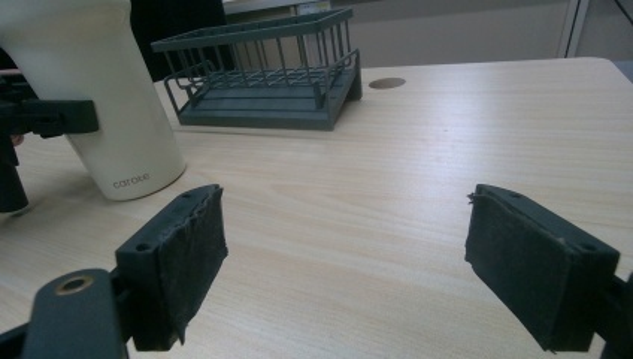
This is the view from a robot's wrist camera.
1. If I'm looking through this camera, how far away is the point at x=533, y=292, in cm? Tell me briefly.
Roughly 7.5 cm from the viewpoint.
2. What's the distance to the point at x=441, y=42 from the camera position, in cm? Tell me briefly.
153.7 cm or so.
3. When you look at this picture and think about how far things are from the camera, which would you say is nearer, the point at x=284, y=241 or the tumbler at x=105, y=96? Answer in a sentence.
The point at x=284, y=241 sits closer.
